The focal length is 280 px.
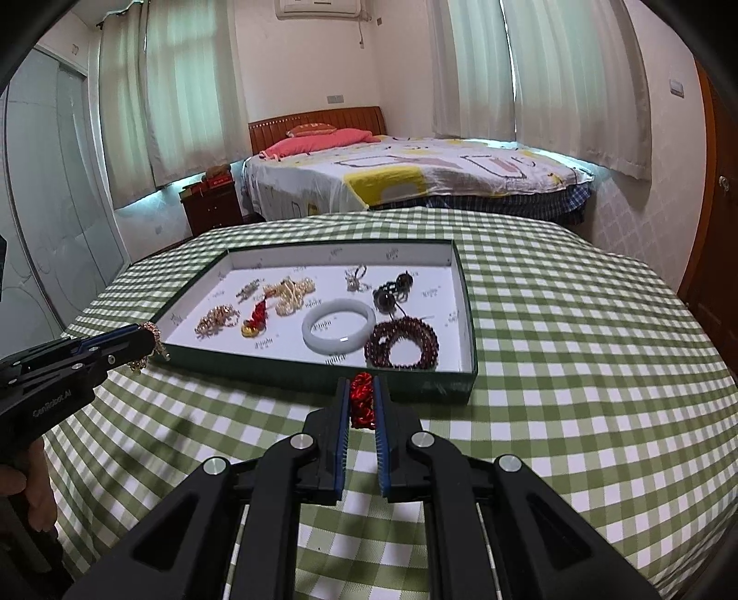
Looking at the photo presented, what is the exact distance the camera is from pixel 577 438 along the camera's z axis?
13.9 centimetres

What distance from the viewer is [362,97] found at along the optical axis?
88.52 inches

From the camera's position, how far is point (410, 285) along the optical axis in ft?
0.998

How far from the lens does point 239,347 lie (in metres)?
0.257

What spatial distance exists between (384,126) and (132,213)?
2607mm

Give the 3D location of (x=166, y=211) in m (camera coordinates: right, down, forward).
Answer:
(-1.711, -0.934, 1.950)

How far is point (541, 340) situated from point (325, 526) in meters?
0.228

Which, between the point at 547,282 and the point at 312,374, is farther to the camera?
the point at 547,282

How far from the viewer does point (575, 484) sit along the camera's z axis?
0.114 meters

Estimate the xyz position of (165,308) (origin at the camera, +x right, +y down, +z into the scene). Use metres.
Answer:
(-0.230, -0.011, 0.280)

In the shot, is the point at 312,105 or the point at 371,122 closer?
the point at 312,105

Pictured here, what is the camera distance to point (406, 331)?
241 millimetres

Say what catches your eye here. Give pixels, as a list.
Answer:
- red knotted cord ornament (361, 400)

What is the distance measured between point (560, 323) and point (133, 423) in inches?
16.67

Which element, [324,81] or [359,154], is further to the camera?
[324,81]

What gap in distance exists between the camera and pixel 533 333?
0.746 feet

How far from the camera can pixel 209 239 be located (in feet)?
1.823

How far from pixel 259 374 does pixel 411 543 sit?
15.9 cm
